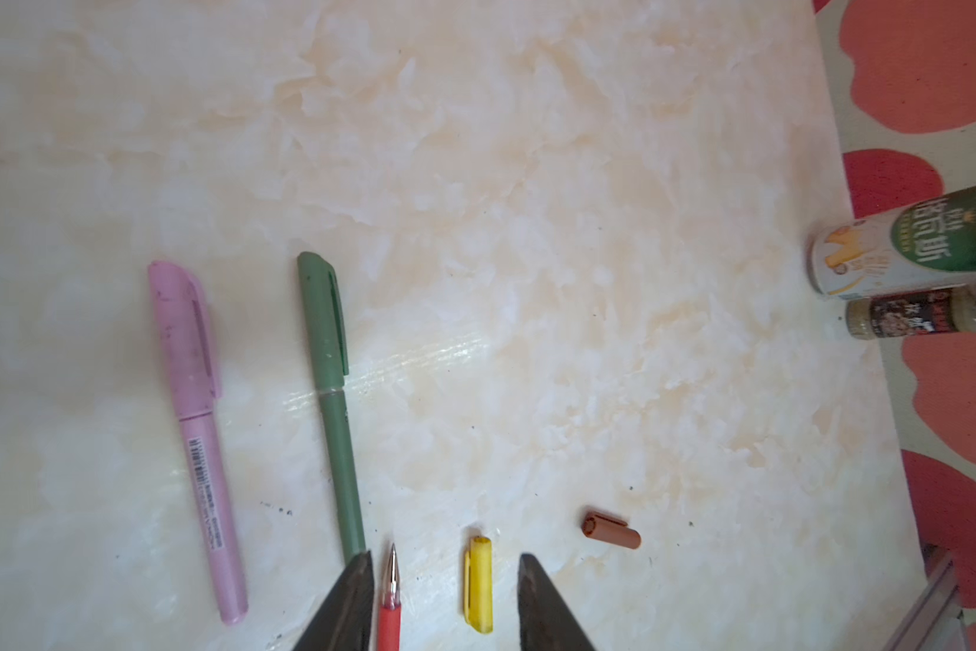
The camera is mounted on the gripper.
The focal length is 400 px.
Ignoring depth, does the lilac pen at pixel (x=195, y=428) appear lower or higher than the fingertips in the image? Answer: The lilac pen at pixel (x=195, y=428) is higher in the image.
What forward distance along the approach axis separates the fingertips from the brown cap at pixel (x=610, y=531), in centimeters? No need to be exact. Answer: Estimated 11 cm.
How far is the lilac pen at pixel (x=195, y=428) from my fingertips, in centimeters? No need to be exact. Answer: The gap is 12 cm.
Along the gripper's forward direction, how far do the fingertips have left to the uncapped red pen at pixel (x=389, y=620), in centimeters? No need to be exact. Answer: Something like 5 cm.
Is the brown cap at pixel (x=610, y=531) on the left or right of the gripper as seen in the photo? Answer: It's right for the brown cap at pixel (x=610, y=531).
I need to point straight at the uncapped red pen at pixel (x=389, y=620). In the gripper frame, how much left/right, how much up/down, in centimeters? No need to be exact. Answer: To center the uncapped red pen at pixel (x=389, y=620) on the tool axis, the gripper moves 2 cm to the left and 10 cm down.
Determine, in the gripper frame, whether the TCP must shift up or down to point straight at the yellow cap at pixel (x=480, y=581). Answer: In the end effector's frame, pointing straight at the yellow cap at pixel (x=480, y=581) requires the gripper to move down.
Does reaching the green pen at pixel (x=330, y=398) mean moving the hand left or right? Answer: Left, that's it.
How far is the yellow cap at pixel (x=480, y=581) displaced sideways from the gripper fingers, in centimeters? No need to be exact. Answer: Roughly 2 cm to the right for the yellow cap at pixel (x=480, y=581).
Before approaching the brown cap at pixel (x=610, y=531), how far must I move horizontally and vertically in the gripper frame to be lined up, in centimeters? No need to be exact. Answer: In the tool frame, pointing the fingers straight at the brown cap at pixel (x=610, y=531) calls for a shift of 10 cm to the right and 11 cm down.
